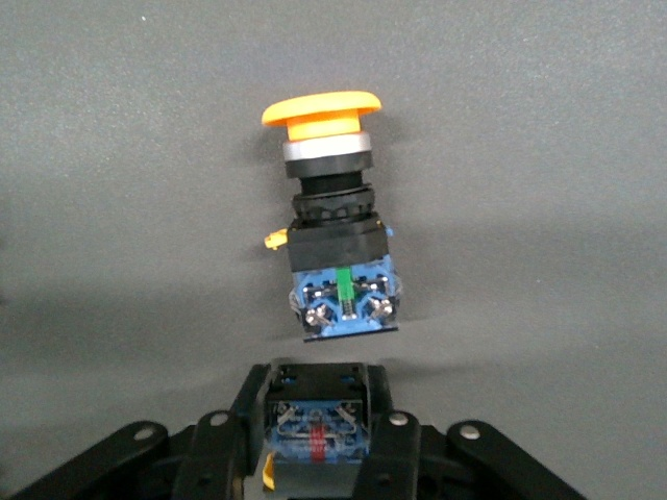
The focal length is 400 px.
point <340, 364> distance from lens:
16 cm
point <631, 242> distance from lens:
16 cm
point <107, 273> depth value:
16 cm
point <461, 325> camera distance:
16 cm
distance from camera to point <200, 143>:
15 cm
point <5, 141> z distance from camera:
15 cm
